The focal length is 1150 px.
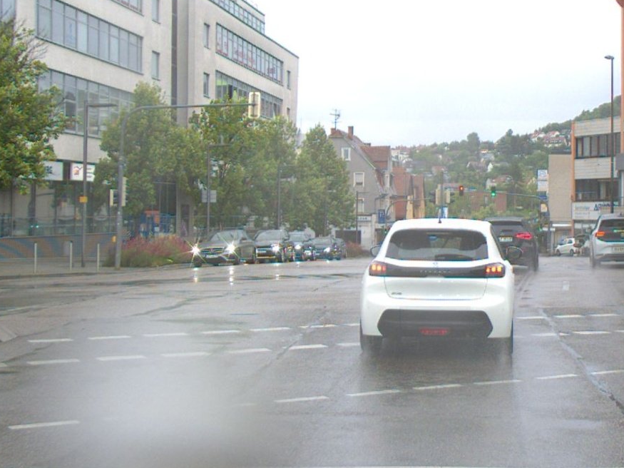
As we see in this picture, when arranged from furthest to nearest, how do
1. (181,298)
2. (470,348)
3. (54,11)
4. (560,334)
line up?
(54,11), (181,298), (560,334), (470,348)

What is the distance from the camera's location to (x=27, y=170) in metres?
45.3

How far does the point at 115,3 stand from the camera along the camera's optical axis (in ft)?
225

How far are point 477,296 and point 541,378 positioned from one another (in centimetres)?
108

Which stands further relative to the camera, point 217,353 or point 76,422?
point 217,353

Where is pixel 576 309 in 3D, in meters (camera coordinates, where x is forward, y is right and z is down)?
(18.34, 4.28, 1.16)

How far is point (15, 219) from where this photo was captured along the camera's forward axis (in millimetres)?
60080

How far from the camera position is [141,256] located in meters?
48.0

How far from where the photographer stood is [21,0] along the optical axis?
56684mm

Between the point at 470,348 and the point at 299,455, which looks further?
the point at 470,348

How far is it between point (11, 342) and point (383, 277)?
4771 millimetres

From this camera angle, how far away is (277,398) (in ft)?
31.8

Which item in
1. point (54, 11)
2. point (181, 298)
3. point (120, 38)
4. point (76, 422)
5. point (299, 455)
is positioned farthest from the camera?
point (120, 38)

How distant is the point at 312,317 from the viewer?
56.2ft

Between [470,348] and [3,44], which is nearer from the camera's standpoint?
[470,348]

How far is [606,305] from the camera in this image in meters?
18.9

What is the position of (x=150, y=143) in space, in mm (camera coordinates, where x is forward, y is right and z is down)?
(61964, -8448, -4551)

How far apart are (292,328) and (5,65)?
1302 inches

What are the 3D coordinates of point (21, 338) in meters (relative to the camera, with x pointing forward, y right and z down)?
(14.58, -3.52, 1.22)

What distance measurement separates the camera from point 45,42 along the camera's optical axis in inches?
2340

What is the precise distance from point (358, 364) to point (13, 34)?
3891 cm

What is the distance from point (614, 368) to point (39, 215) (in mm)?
54411

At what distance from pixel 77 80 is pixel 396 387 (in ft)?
184
